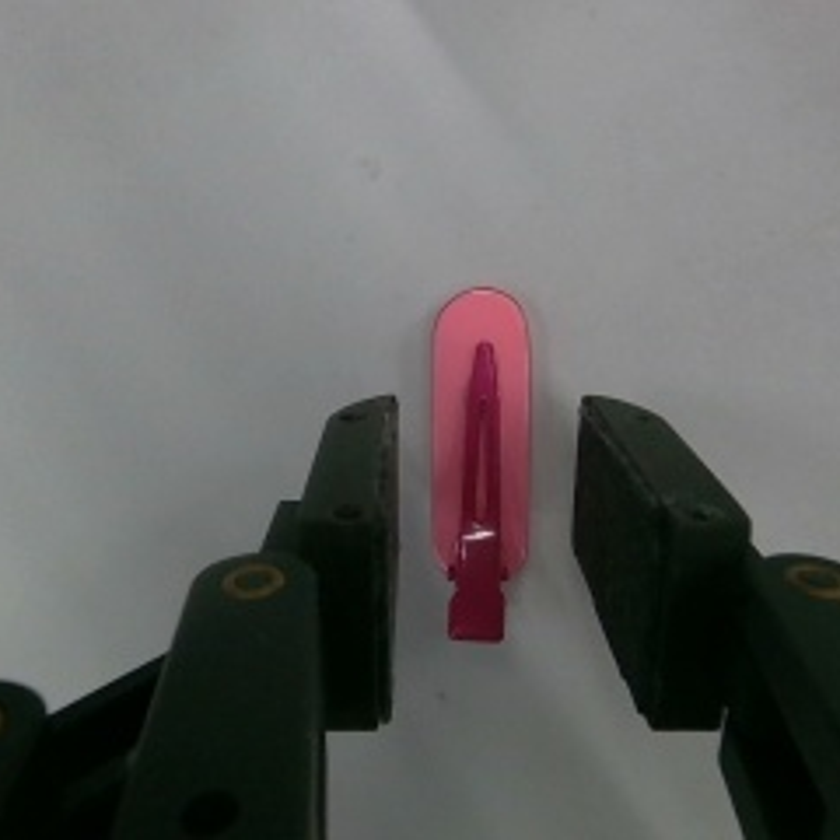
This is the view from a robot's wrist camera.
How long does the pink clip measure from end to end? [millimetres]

52

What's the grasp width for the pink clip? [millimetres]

14

